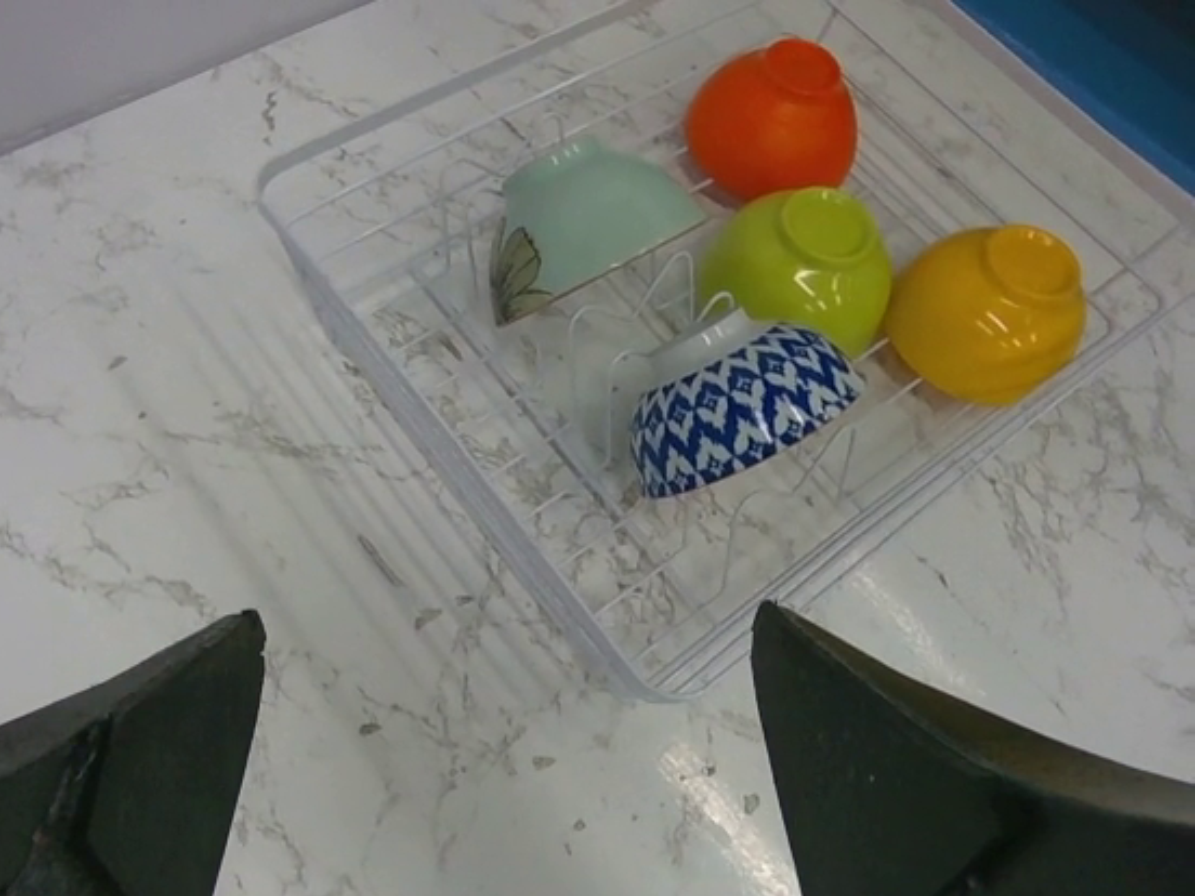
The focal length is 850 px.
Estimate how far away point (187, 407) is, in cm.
46.4
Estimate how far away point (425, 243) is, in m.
0.522
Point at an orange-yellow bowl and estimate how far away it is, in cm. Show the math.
Position in the image: (986, 312)
Endpoints: (940, 241), (1043, 381)
Apparent size = √((1043 − 940)² + (381 − 241)²) = 174 px
Physical size ≈ 9.6 cm
Distance = focal length × physical size ÷ apparent size = 850 × 9.6 ÷ 174 = 46.9 cm
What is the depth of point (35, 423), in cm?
45.3
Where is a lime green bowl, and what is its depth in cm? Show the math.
Position in the image: (802, 258)
Endpoints: (722, 231), (890, 289)
Apparent size = √((890 − 722)² + (289 − 231)²) = 178 px
Physical size ≈ 9.7 cm
Distance = focal length × physical size ÷ apparent size = 850 × 9.7 ÷ 178 = 46.3 cm
